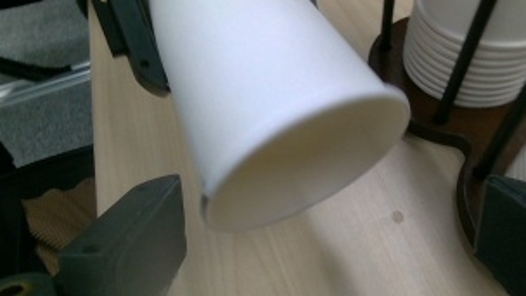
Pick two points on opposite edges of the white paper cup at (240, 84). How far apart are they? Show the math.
Physical size: about 5.4 cm
Opposite edges: (175, 102), (355, 53)
Size in the image = sqrt((355 - 175)^2 + (102 - 53)^2) = 187 px
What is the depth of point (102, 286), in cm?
6.0
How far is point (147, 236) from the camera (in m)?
0.072
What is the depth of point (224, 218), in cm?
10.9
